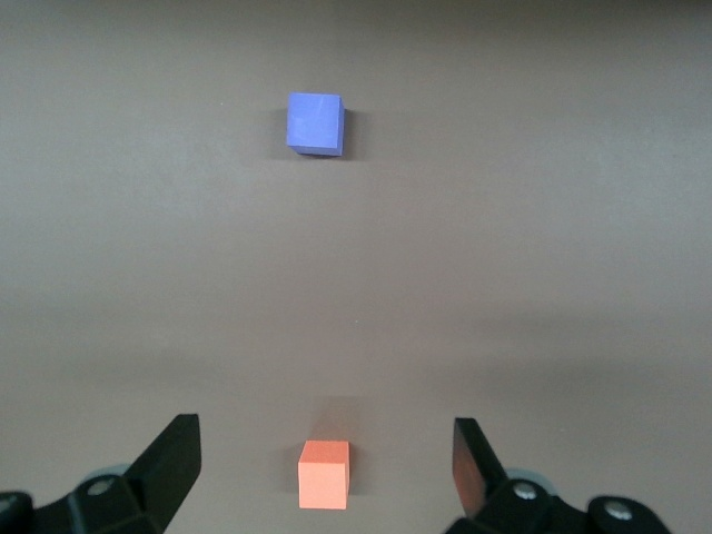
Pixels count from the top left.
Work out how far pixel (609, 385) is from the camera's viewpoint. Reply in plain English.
Maybe 570 millimetres.
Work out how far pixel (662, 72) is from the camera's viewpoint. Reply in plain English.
Maybe 523 millimetres.
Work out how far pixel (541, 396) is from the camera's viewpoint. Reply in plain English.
Maybe 576 millimetres.
